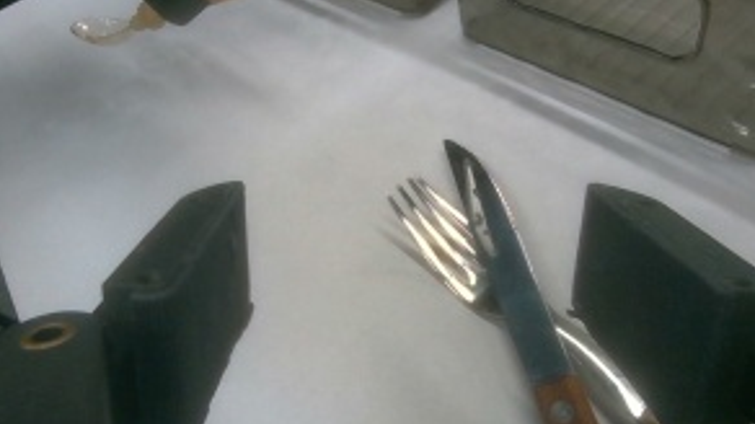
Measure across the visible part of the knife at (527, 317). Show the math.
True size ≈ 1.3 cm
Endpoints: (507, 326), (545, 310)
Size in the image = √((545 - 507)² + (326 - 310)²) = 41 px
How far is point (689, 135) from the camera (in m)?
0.213
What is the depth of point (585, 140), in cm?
22.3
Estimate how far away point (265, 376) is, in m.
0.189
